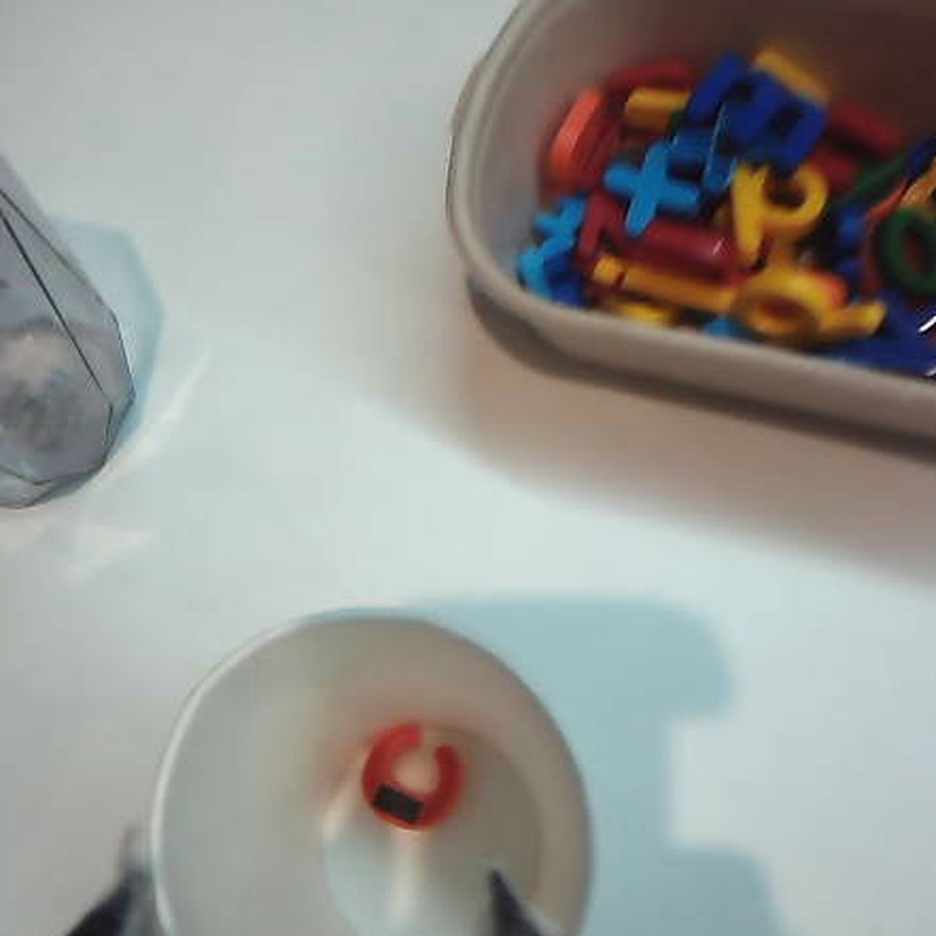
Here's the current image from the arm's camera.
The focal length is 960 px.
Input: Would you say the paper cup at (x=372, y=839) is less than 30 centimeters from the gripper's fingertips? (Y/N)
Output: Y
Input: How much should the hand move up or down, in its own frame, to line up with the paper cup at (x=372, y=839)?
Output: down 10.8 centimeters
